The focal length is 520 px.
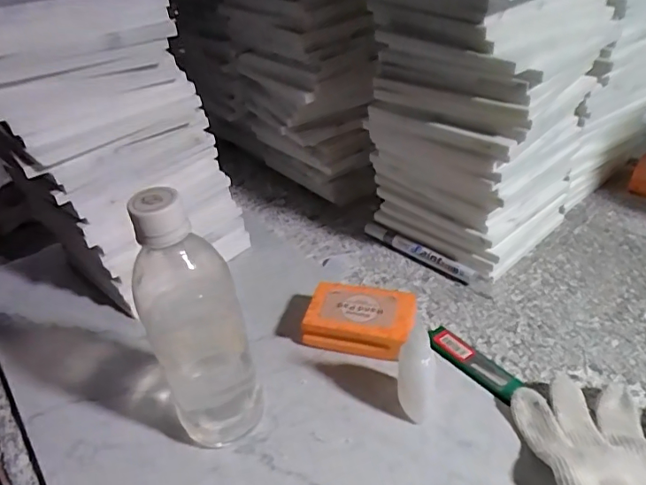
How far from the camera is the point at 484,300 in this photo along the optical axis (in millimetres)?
515

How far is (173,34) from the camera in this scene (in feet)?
1.37

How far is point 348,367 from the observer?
450 millimetres

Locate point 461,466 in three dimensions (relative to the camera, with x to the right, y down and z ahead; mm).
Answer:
(98, 159, 368)

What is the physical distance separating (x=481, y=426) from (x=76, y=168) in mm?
379

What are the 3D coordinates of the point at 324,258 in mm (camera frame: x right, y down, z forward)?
(1, 18, 586)

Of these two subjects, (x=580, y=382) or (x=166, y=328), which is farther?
(x=580, y=382)

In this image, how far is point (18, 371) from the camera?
472 mm

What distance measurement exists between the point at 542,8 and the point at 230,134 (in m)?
0.50

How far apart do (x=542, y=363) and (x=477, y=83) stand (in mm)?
244

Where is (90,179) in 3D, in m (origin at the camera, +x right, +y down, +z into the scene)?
(-0.196, -0.053, 0.439)

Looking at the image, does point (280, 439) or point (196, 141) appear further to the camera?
point (196, 141)

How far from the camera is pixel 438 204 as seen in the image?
1.737 feet

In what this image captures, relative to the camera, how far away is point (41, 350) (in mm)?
489

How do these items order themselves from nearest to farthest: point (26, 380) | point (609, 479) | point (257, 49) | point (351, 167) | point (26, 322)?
1. point (609, 479)
2. point (26, 380)
3. point (26, 322)
4. point (257, 49)
5. point (351, 167)

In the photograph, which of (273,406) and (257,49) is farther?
(257,49)

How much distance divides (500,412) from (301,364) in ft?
0.55

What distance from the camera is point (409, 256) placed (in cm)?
57.0

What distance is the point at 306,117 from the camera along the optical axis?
584mm

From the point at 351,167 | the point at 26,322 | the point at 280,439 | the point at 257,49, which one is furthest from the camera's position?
the point at 351,167

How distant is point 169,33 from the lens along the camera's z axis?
16.18 inches

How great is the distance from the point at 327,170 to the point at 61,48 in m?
0.33

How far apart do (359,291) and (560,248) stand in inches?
9.78
